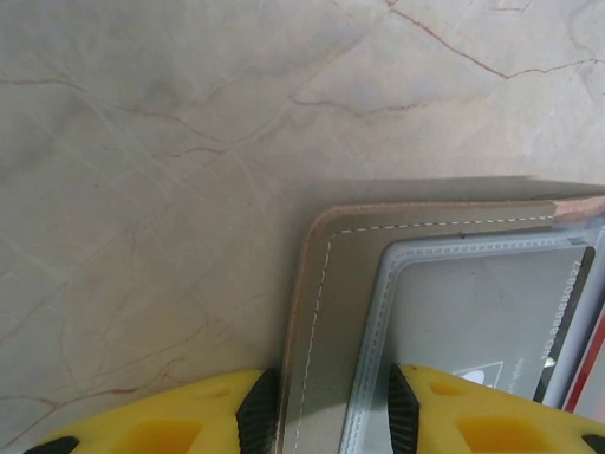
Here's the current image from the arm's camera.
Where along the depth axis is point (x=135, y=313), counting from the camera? Roughly 7.5 centimeters
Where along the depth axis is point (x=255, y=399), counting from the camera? Roughly 7.7 centimeters
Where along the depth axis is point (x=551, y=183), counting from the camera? Roughly 10.4 centimeters
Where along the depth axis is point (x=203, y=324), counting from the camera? Roughly 8.1 centimeters
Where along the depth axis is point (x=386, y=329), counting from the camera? Roughly 8.9 centimeters
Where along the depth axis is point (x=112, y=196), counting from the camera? Roughly 6.6 centimeters
